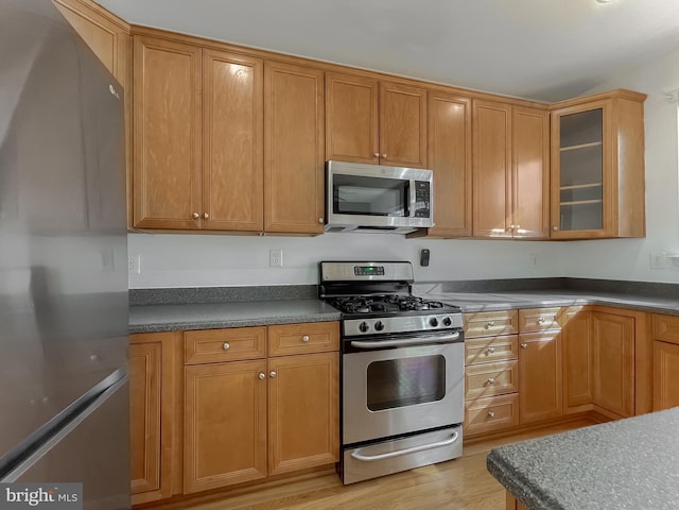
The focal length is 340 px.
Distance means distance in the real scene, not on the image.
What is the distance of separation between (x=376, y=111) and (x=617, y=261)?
2278 mm

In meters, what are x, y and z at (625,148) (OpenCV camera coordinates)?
(2.10, -0.78, 2.48)

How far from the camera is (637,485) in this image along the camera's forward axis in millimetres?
453

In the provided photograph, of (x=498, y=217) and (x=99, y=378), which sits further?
(x=498, y=217)

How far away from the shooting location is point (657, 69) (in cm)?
242

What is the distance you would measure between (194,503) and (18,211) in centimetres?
164

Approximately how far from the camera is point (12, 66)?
738 mm

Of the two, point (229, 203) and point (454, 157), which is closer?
point (229, 203)

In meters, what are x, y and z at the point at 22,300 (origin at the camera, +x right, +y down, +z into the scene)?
(-0.71, 0.10, 0.76)

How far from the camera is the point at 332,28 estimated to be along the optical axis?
1911 millimetres

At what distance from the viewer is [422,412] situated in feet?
6.39

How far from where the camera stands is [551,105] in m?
2.65

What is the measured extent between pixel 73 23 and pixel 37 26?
983 mm

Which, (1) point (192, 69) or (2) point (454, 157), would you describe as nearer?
(1) point (192, 69)

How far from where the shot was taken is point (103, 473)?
1089 mm

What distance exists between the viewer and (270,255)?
7.57 ft

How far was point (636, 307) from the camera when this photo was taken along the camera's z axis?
2.09 m

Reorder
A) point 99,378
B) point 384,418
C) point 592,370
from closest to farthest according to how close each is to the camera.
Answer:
point 99,378 → point 384,418 → point 592,370

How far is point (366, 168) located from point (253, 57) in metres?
0.92

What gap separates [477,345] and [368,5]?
79.9 inches

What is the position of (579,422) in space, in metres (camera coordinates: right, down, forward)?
(1.73, 1.21, 2.44)

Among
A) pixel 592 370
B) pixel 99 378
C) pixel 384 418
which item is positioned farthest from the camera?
pixel 592 370

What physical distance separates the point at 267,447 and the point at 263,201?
134 cm
